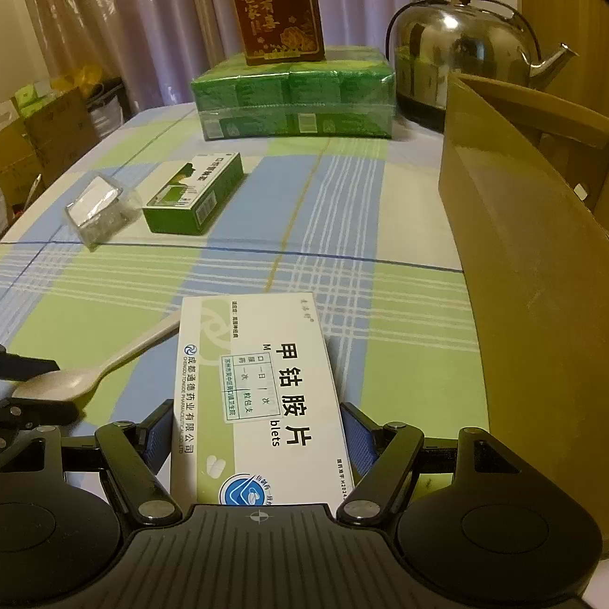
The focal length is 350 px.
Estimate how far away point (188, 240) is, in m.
0.309
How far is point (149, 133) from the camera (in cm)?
52.7
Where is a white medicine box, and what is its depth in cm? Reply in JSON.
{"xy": [259, 398], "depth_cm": 13.4}
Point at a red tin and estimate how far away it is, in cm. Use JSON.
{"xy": [283, 28], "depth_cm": 33.7}
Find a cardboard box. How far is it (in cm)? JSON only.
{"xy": [541, 262], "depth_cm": 11.0}
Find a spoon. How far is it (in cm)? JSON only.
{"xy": [95, 369], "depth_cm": 22.6}
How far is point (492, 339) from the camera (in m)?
0.172
